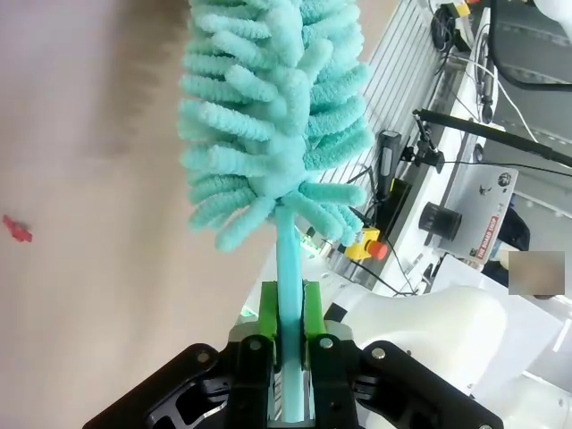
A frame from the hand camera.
Of the two, point 105,104 and point 192,280, the farther is point 192,280.
The distance from the camera to point 543,175 is 204.1 cm.
With point 147,246 set to zero depth, point 562,197 sits at 166.8 cm.
The 3D distance between point 192,280 and point 562,197 comes to 280.5 cm.
Measured from the camera, point 91,182 is 18.3 cm away.
Point 105,104 and point 411,231 sit about 77.2 cm from each other.
